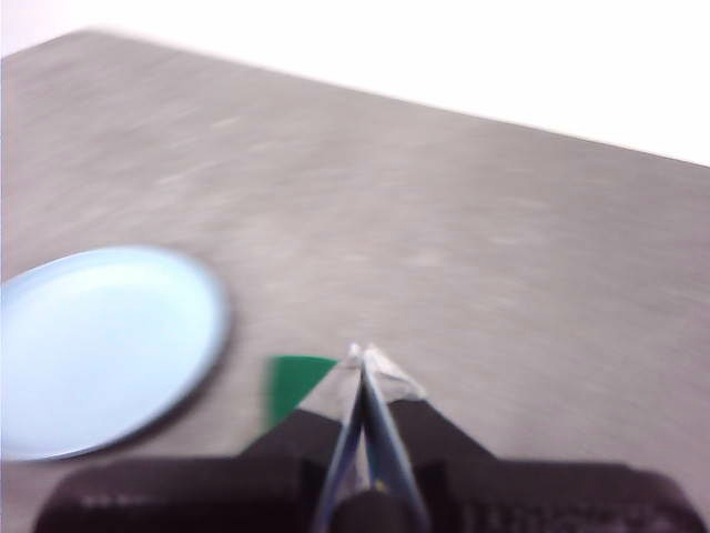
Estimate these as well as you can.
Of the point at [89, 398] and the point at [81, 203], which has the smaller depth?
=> the point at [89, 398]
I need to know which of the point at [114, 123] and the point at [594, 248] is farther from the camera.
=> the point at [114, 123]
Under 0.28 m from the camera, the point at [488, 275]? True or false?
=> false
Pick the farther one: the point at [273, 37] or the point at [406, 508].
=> the point at [273, 37]
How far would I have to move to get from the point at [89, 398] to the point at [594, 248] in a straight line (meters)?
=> 0.489 m
